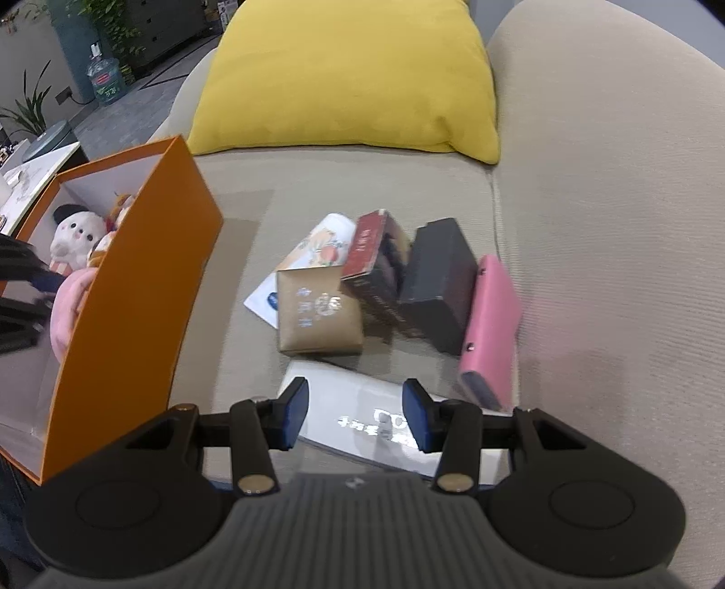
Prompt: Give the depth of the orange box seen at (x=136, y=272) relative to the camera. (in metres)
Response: Close to 0.203 m.

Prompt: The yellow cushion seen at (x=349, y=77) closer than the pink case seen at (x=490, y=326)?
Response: No.

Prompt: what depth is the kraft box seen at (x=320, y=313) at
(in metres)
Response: Roughly 0.226 m.

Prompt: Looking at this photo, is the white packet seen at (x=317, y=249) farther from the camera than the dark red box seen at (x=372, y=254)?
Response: Yes.

